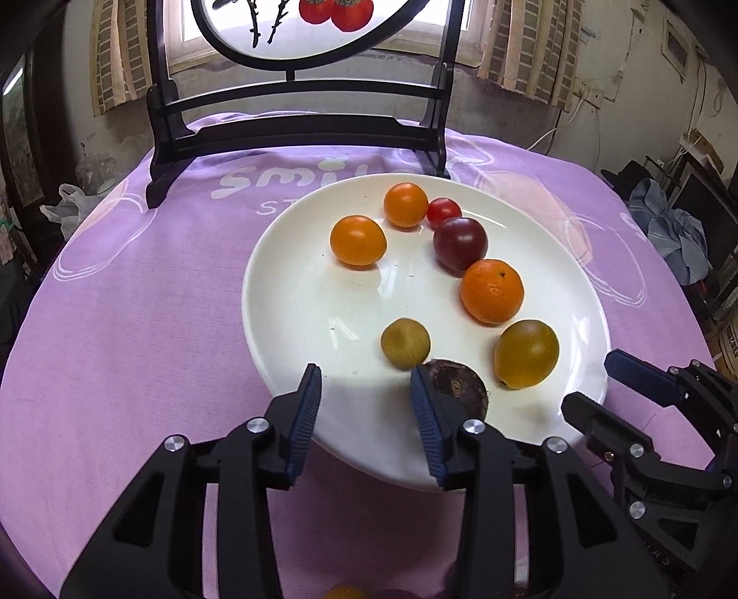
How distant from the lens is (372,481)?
0.124m

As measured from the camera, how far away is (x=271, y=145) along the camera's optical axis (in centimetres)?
29.4

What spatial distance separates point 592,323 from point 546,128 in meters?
1.022

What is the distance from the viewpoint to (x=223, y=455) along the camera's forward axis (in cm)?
6.2

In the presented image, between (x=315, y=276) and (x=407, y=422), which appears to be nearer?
(x=407, y=422)

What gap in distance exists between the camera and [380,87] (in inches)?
9.61

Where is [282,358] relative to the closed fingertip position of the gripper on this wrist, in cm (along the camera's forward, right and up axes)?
(0.9, -4.2, 0.7)

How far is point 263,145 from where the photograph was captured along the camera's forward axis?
292 mm

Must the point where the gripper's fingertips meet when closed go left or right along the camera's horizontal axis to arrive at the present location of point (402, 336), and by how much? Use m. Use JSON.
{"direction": "right", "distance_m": 0.019}

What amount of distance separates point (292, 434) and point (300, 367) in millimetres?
73

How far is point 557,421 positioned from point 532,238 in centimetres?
16.5

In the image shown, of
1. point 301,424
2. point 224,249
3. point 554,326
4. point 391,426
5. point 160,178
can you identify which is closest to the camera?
point 301,424

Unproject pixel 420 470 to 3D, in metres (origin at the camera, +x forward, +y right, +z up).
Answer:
(0.105, 0.024, -0.071)

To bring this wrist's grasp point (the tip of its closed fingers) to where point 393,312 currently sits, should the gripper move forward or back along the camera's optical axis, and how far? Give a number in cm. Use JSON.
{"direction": "forward", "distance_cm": 5.3}

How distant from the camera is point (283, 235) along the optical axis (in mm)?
190

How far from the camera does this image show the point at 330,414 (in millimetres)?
137

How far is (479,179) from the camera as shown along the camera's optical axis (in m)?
0.311

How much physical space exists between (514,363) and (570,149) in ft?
3.843

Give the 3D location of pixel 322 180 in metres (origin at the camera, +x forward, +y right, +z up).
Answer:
(0.278, -0.045, 0.130)

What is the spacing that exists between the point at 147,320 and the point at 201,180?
209 millimetres

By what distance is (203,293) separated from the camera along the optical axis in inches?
7.17

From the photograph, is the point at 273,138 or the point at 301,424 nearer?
the point at 301,424

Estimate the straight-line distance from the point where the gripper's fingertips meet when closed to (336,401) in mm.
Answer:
26

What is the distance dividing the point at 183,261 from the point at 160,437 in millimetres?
140

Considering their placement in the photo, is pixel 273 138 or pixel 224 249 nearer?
pixel 224 249

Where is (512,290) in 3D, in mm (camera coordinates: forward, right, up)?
(162, 93, 8)

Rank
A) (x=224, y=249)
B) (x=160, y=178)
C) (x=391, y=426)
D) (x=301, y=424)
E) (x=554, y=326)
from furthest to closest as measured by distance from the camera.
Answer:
1. (x=160, y=178)
2. (x=224, y=249)
3. (x=554, y=326)
4. (x=391, y=426)
5. (x=301, y=424)
